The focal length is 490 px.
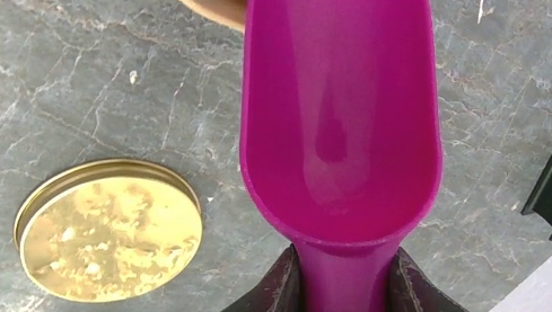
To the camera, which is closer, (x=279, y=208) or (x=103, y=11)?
(x=279, y=208)

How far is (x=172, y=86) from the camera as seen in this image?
228 millimetres

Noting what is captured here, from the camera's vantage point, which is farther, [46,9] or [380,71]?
[46,9]

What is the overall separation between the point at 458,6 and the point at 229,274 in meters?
0.208

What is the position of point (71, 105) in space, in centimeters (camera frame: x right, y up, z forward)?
(-8.2, 2.0, 21.7)

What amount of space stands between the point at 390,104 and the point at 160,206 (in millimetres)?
140

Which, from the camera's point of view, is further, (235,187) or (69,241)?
(235,187)

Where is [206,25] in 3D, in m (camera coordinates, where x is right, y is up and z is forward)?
(-0.028, 0.055, 0.218)

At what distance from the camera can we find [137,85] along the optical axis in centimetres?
22.2

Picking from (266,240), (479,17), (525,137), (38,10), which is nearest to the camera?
(38,10)

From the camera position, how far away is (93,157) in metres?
0.233

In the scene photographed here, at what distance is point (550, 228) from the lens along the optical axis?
0.454 metres

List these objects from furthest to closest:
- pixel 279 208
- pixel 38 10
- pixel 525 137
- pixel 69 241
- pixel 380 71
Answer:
pixel 525 137, pixel 69 241, pixel 38 10, pixel 380 71, pixel 279 208

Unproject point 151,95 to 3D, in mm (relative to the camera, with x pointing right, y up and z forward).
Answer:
(-53, 26, 227)

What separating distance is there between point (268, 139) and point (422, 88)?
0.164 feet

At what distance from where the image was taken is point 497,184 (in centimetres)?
37.1

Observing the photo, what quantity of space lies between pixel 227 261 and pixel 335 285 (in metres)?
0.190

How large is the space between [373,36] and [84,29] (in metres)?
0.112

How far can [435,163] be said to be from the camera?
0.135 meters

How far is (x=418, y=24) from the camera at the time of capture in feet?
0.515

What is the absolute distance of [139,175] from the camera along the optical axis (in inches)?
9.28

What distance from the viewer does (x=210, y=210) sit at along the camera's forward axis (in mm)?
275

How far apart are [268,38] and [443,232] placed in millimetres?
281
